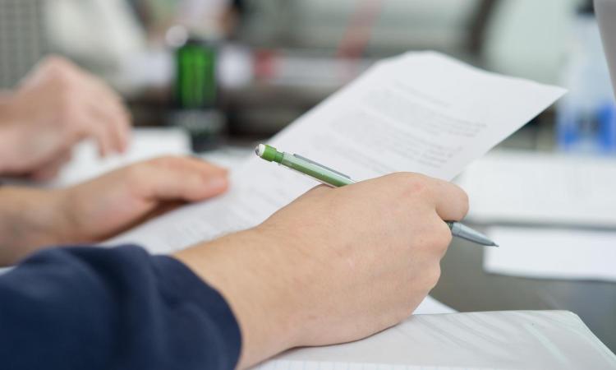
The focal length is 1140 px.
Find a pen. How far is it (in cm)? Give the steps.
Location: (347, 180)
Edge pixels: (256, 147), (496, 244)
Span in the image = √((496 − 256)² + (244 − 147)²) = 259 px
Physical span ≈ 13.3 cm
Depth = focal length × physical span ÷ span in the image = 1140 × 13.3 ÷ 259 = 58.5 cm
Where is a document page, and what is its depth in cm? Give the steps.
Location: (367, 141)
Edge pixels: (108, 242), (558, 88)
Span in the image = √((558 − 108)² + (242 − 88)²) = 476 px
Physical span ≈ 27.8 cm
Depth = focal length × physical span ÷ span in the image = 1140 × 27.8 ÷ 476 = 66.6 cm
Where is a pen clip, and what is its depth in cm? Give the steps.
Location: (321, 166)
Edge pixels: (293, 154), (350, 178)
Span in the image = √((350 − 293)² + (178 − 154)²) = 62 px
Physical span ≈ 3.1 cm
Depth = focal length × physical span ÷ span in the image = 1140 × 3.1 ÷ 62 = 57.0 cm
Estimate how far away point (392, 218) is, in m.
0.548
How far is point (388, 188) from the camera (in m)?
0.555
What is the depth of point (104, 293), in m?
0.473
